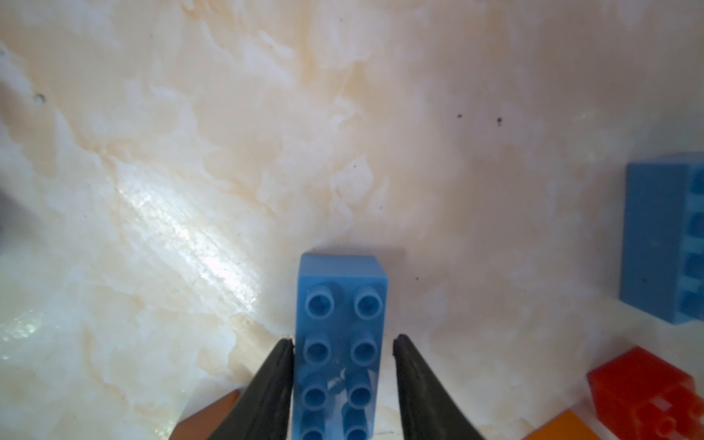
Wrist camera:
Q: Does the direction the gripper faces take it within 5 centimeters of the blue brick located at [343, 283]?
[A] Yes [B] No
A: A
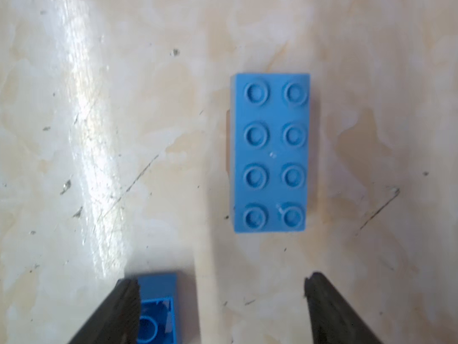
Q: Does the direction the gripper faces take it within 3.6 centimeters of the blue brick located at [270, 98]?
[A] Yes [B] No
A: B
